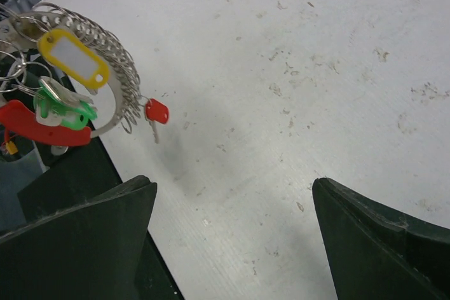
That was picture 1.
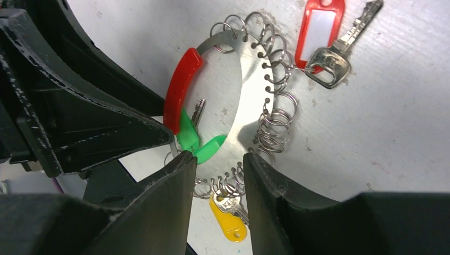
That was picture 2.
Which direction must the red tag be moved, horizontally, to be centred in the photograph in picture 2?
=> Left
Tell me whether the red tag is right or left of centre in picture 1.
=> Left
